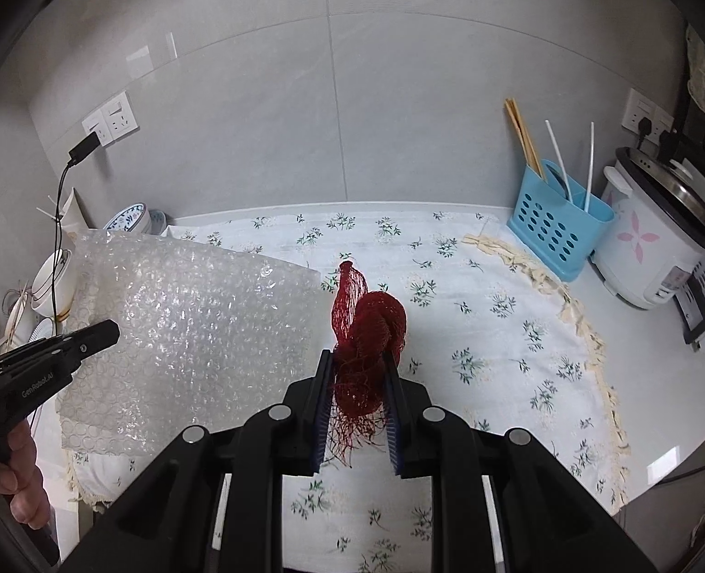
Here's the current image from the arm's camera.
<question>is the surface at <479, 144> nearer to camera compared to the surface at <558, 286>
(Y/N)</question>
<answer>N</answer>
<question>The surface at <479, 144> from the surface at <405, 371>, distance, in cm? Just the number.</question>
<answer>36.8</answer>
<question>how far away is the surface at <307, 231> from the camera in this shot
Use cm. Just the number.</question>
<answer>46.5</answer>
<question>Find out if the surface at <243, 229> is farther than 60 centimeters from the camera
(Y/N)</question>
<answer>N</answer>
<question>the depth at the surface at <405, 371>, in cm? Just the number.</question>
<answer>30.8</answer>
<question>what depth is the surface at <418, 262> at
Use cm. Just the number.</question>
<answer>40.7</answer>
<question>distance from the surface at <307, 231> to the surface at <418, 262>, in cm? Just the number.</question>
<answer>19.0</answer>
